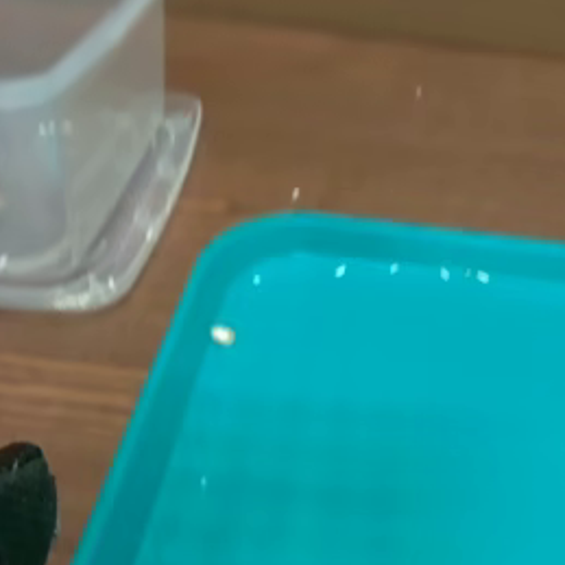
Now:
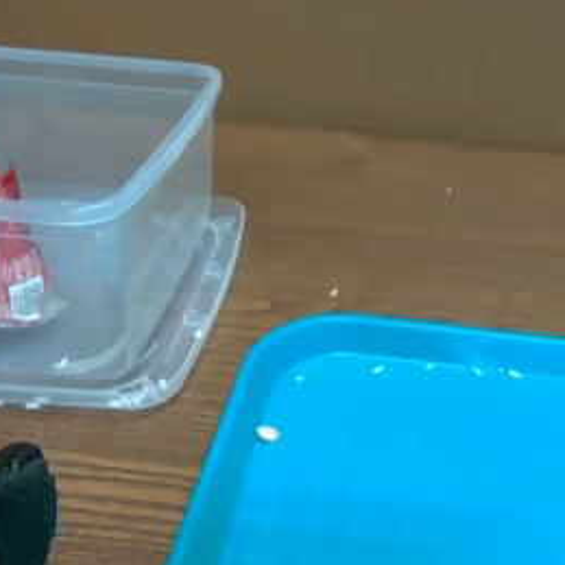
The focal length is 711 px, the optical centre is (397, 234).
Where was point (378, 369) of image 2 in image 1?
[340, 272]
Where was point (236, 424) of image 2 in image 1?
[187, 327]
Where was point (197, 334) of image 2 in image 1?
[148, 234]
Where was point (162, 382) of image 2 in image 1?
[110, 283]
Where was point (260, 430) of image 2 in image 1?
[215, 333]
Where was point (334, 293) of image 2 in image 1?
[296, 195]
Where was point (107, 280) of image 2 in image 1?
[43, 172]
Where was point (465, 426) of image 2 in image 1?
[430, 330]
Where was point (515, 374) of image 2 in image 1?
[484, 279]
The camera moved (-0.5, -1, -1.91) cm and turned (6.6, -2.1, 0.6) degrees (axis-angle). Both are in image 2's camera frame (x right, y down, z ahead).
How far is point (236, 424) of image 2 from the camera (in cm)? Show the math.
Match in image 1: (187, 327)
Lens distortion: small
Without the rotation = (187, 327) rotated by (-6.6, 2.1, -0.6) degrees = (212, 413)
Disparity in x = 212 - 236 = -24 px
Pixels from centre = 212 - 397 = -185 px
Depth = (focal length * move right - pixels from centre * move ahead) / disparity = (711 * (-0.5) - (-185) * (-1.91)) / (-24) = (-355.5 - 353.35) / (-24) = -708.85 / (-24) = 29.5 cm
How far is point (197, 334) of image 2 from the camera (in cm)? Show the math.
Match in image 1: (148, 234)
Lens distortion: small
Without the rotation = (148, 234) rotated by (-6.6, 2.1, -0.6) degrees = (176, 318)
Disparity in x = 176 - 197 = -21 px
Pixels from centre = 176 - 397 = -221 px
Depth = (focal length * move right - pixels from centre * move ahead) / disparity = (711 * (-0.5) - (-221) * (-1.91)) / (-21) = (-355.5 - 422.11) / (-21) = -777.61 / (-21) = 37.0 cm
